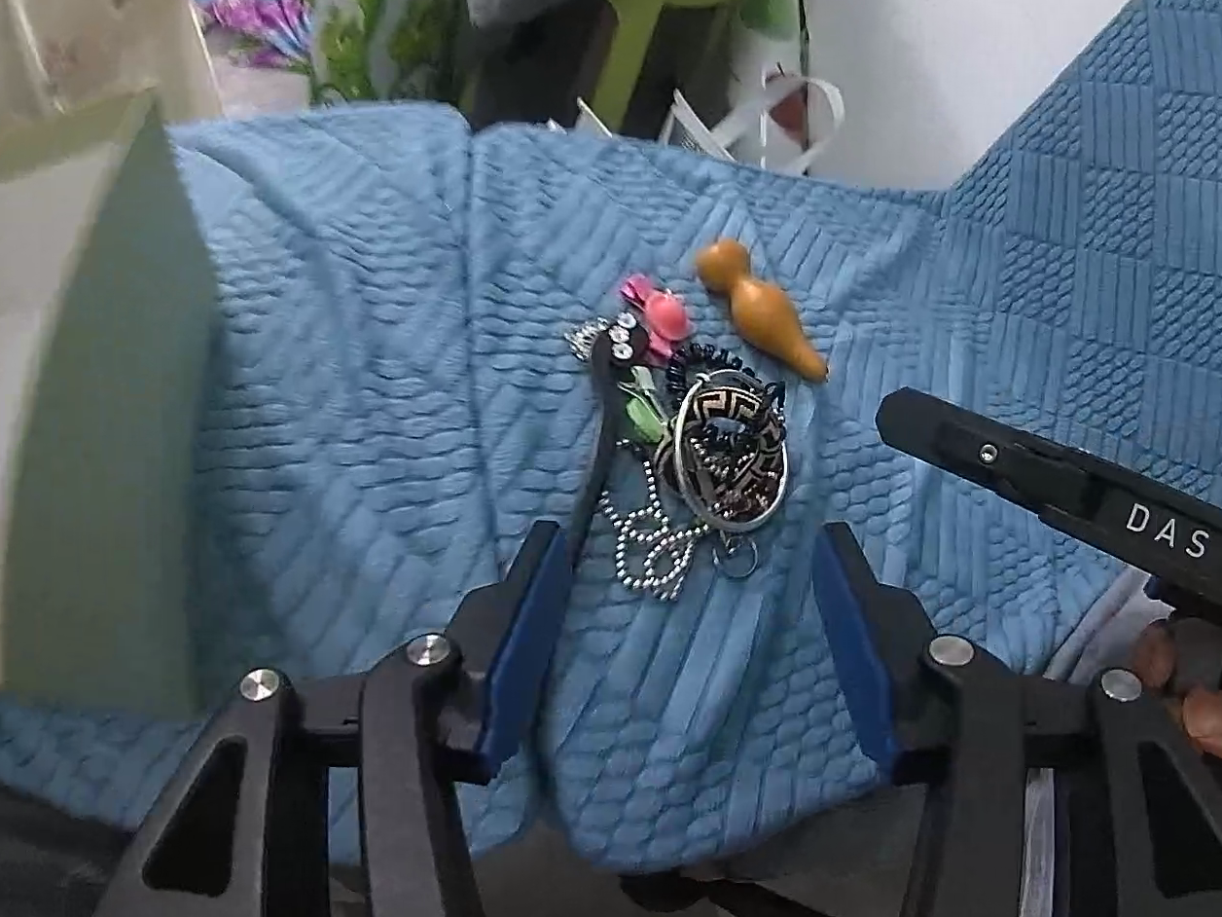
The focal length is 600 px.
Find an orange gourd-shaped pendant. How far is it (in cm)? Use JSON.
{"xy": [765, 318], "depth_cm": 28.3}
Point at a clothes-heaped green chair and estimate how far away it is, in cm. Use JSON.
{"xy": [658, 5], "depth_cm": 54.7}
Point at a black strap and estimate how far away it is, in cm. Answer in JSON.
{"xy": [599, 447], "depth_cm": 22.4}
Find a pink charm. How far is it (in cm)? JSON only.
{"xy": [658, 314], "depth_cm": 26.8}
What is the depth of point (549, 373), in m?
0.24
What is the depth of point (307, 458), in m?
0.19
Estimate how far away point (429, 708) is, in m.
0.07
